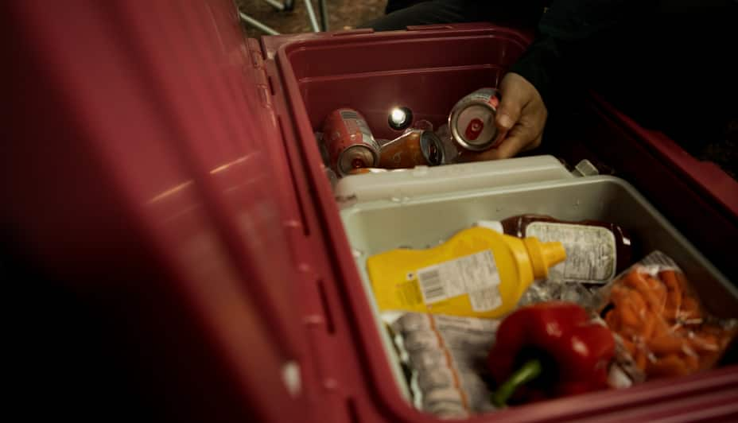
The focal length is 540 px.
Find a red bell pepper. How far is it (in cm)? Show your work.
Location: (549, 353)
Endpoints: (490, 367), (612, 339)
Apparent size = √((612 - 490)² + (367 - 339)²) = 125 px
Real size ≈ 9.8 cm
Distance from the camera = focal length · real size / apparent size = 540 · 9.8 / 125 = 42.3 cm
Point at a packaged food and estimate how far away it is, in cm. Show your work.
Location: (462, 273)
Endpoints: (371, 285), (564, 258)
Apparent size = √((564 - 371)² + (285 - 258)²) = 195 px
Real size ≈ 17.8 cm
Distance from the camera = focal length · real size / apparent size = 540 · 17.8 / 195 = 49.3 cm
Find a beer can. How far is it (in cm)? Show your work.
Location: (349, 141)
Endpoints: (335, 110), (360, 167)
Apparent size = √((360 - 335)² + (167 - 110)²) = 62 px
Real size ≈ 7.9 cm
Distance from the camera = focal length · real size / apparent size = 540 · 7.9 / 62 = 68.8 cm
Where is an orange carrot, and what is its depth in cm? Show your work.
Location: (666, 366)
Endpoints: (646, 370), (686, 365)
Apparent size = √((686 - 646)² + (370 - 365)²) = 40 px
Real size ≈ 3.3 cm
Distance from the camera = focal length · real size / apparent size = 540 · 3.3 / 40 = 44.5 cm
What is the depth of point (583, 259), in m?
0.542
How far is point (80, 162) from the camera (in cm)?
28.0
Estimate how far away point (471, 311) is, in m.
0.493
